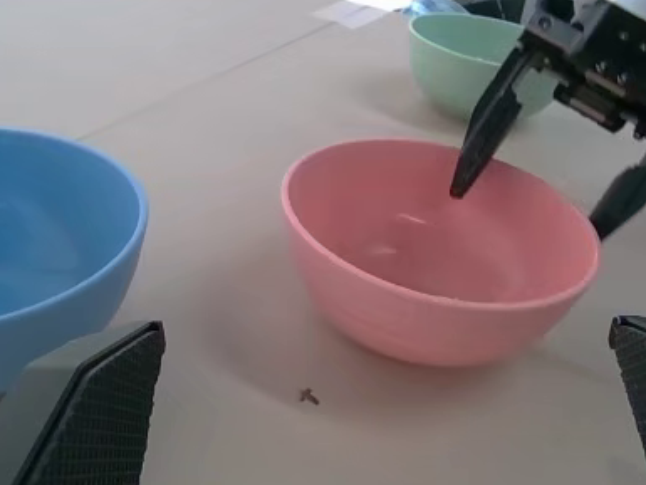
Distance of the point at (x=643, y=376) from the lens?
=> approximately 9.3 centimetres
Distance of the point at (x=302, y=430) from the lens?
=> approximately 23.4 centimetres
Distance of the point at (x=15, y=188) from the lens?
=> approximately 28.0 centimetres
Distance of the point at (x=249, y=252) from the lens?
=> approximately 32.5 centimetres
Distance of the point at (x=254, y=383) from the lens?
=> approximately 25.1 centimetres
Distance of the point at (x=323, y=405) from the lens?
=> approximately 24.5 centimetres
